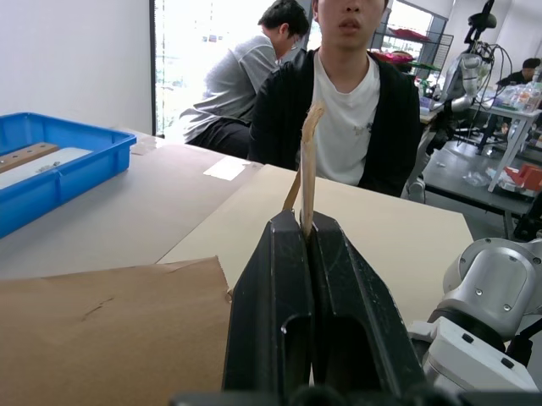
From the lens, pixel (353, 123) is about 92.5 cm away.
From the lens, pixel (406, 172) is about 101.3 cm away.
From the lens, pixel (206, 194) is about 56.2 cm away.
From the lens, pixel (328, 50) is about 86.3 cm away.
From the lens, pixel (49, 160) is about 51.7 cm away.
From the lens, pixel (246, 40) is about 144.1 cm away.
